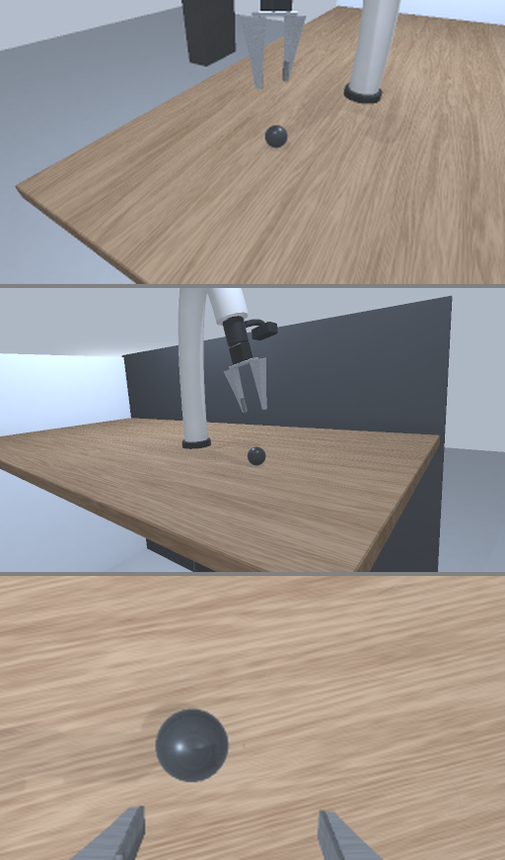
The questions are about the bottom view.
Measure the straight-line distance from the ball seen at (191, 745) to the spot at (127, 595). Give it in meters. A rough figure will do.
0.10 m
how far is it the spot at (264, 781) to the spot at (319, 783)
Give it in meters. A rough figure will do.
0.04 m
How far back from the lens is the spot at (127, 595), in meters? A rough figure will do.
0.27 m
What is the depth value of the ball seen at (191, 745), in meters? A rough figure will do.
0.25 m
